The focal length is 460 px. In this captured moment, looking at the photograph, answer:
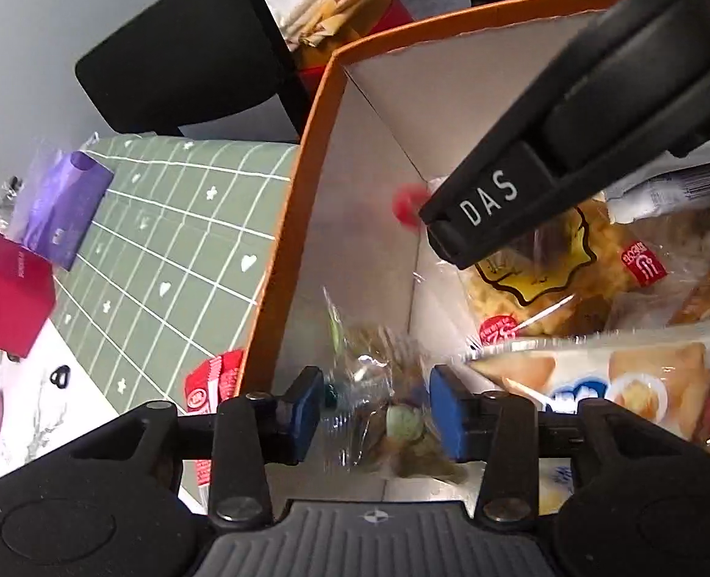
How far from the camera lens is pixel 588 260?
0.18 metres

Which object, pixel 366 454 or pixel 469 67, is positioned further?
pixel 469 67

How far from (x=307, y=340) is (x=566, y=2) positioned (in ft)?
0.56

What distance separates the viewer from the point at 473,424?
99 millimetres

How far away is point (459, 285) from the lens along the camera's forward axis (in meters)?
0.24

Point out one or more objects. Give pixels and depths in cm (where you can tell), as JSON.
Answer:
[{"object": "bagged snacks", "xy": [648, 349], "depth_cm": 13.1}, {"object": "clear wrapped snack packet", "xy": [391, 398]}]

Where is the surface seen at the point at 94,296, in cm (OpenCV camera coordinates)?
(-29.7, 1.2, 46.0)

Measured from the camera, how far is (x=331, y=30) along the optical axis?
2.288 feet

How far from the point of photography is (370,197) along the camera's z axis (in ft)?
0.72

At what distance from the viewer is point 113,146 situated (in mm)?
609

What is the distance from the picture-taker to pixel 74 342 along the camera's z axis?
455mm

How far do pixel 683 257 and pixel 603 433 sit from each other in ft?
0.44

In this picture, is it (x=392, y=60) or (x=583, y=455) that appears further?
(x=392, y=60)

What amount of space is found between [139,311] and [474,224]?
1.252 ft

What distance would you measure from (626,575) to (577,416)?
5.4 centimetres

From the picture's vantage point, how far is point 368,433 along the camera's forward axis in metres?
0.13

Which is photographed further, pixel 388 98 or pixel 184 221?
pixel 184 221

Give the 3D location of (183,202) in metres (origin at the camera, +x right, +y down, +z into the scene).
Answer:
(-0.170, -0.083, 0.422)
